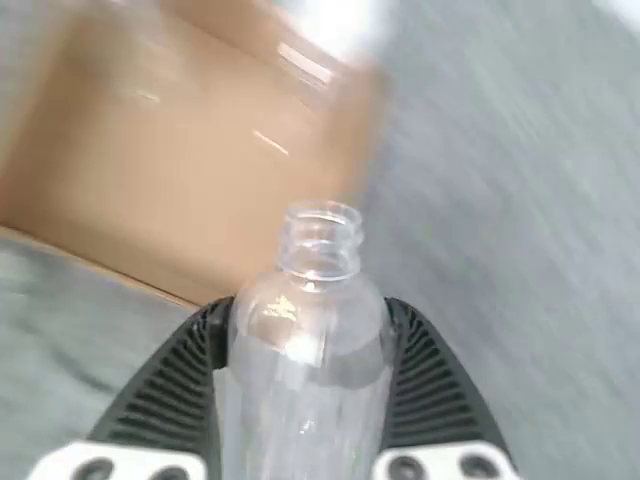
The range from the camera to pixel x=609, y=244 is 12.6 inches.
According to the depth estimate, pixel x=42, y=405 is 9.1 inches from the camera.
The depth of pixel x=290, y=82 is 10.9 inches.
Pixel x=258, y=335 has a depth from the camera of 4.7 inches.
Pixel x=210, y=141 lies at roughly 10.5 inches from the camera.
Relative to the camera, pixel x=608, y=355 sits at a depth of 12.1 inches.
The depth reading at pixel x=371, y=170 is 11.1 inches.
